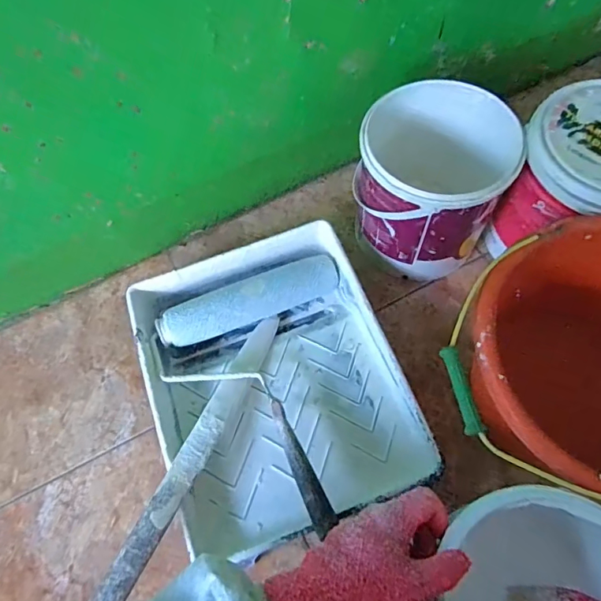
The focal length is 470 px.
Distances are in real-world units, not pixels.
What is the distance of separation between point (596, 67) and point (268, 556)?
958 millimetres

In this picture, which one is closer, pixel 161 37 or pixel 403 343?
pixel 161 37

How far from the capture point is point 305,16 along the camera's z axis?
1.682 feet

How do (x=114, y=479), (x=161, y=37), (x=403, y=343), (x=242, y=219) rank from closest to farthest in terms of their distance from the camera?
(x=161, y=37)
(x=114, y=479)
(x=403, y=343)
(x=242, y=219)

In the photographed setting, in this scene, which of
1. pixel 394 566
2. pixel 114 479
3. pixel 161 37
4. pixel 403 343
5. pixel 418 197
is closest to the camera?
pixel 394 566

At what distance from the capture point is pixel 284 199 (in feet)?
2.44

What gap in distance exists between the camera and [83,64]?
1.449ft

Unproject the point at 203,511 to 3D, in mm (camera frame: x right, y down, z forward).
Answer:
(-106, 232, 519)

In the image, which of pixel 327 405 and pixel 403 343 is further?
pixel 403 343

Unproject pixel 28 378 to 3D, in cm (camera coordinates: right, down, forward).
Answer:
(-36.8, 10.6, 63.9)

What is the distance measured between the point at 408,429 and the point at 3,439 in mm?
509

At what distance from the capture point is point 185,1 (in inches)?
17.41

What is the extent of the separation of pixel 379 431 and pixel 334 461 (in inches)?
2.46

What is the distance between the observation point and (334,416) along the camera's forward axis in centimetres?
56.7

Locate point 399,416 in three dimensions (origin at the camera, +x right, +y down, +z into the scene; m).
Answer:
(0.115, 0.135, 0.548)

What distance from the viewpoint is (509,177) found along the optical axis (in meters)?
0.51

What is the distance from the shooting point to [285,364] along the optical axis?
1.975 ft

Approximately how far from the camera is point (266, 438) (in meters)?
0.56

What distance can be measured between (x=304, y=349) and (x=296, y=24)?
375 millimetres

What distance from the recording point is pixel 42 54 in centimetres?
41.7

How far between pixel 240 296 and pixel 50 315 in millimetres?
294

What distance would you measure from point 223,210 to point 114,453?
0.37 metres

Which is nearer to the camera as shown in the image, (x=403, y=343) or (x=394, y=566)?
(x=394, y=566)
